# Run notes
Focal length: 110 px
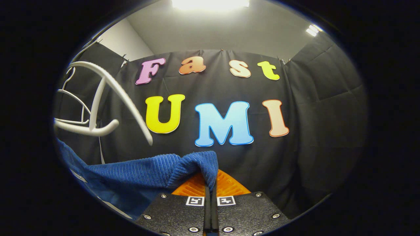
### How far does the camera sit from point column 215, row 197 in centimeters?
roughly 7.2 cm

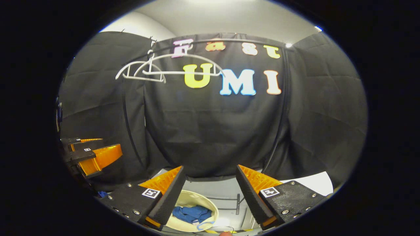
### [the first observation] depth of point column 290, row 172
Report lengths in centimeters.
roughly 53.5 cm

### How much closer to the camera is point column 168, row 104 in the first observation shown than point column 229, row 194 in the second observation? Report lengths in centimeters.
22.7 cm

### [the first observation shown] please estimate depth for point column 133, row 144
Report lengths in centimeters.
roughly 57.1 cm

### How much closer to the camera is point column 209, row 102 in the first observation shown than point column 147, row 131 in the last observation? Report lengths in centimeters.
42.9 cm

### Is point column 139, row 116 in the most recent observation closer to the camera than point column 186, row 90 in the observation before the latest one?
no

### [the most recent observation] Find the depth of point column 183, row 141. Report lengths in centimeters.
roughly 109.2 cm

